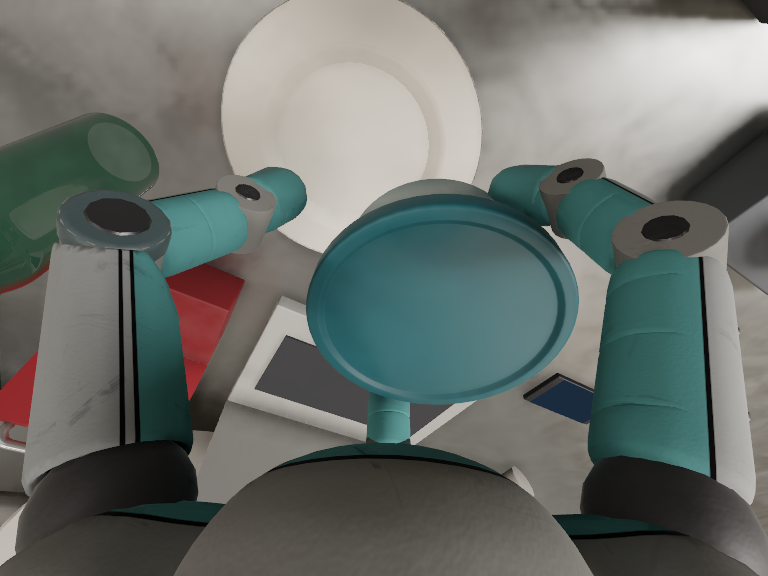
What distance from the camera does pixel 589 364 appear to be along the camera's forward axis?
0.456 metres

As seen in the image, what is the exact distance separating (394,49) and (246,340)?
35.9 centimetres

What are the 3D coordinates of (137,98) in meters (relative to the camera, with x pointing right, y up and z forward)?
(-0.188, 0.145, 0.267)

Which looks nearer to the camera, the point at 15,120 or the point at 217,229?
the point at 217,229

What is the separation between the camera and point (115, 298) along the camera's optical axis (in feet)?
0.227

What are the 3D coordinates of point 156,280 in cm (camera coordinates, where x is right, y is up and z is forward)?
(-5.1, 0.2, 7.9)

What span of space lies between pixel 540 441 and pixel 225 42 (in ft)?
2.190

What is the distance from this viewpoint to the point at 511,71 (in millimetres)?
249

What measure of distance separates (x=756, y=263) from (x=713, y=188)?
0.072 m

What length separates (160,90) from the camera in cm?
26.3

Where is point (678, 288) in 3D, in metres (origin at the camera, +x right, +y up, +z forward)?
(0.059, 0.000, 0.070)

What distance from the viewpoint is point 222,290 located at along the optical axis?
354 millimetres

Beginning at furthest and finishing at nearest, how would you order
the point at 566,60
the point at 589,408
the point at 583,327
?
1. the point at 589,408
2. the point at 583,327
3. the point at 566,60

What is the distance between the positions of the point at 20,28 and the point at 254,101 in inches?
6.40

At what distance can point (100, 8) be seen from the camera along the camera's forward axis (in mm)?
232

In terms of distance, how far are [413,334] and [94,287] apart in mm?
103

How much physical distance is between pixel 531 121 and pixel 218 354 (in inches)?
17.43

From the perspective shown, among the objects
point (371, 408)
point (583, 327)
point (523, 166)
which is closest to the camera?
point (523, 166)

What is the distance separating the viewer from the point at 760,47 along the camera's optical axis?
23.6cm

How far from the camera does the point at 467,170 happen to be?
281mm

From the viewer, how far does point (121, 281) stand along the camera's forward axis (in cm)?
7.2

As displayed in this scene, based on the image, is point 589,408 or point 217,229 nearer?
point 217,229

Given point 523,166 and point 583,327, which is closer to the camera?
point 523,166
